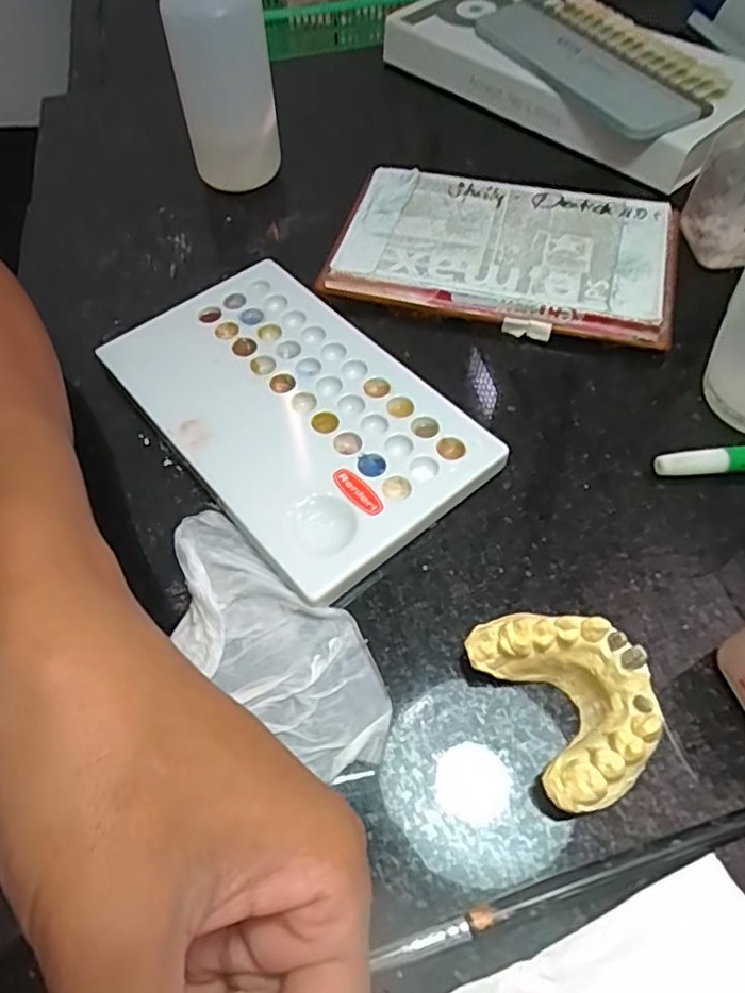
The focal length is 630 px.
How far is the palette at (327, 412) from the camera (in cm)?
25.5
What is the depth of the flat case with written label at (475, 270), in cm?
29.2
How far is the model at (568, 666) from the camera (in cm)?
18.3
